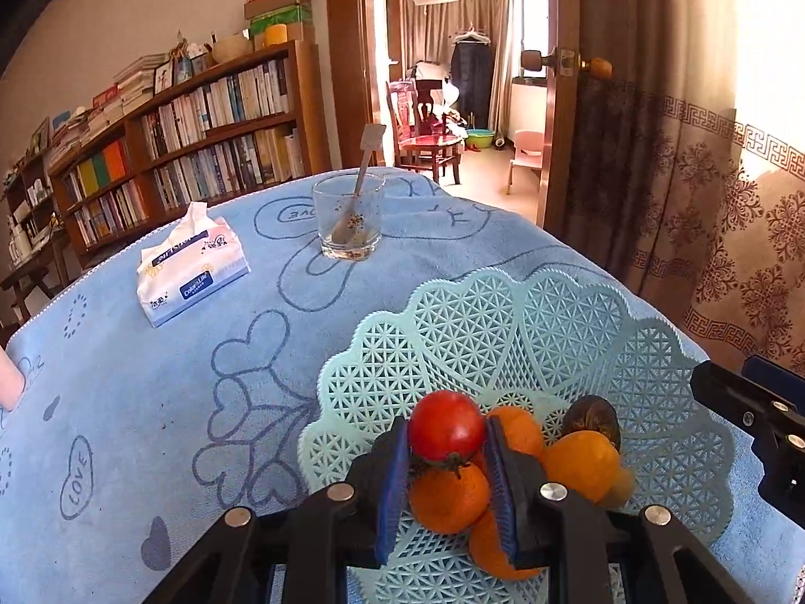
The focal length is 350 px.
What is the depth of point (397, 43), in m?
3.118
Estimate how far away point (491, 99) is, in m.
3.680
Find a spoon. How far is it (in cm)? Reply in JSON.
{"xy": [362, 173], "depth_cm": 33.0}
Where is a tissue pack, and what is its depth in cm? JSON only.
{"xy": [188, 264], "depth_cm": 26.8}
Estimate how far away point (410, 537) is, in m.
0.147
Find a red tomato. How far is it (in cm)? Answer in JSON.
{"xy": [446, 425], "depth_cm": 10.9}
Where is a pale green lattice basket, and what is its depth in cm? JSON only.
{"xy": [506, 326], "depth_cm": 22.2}
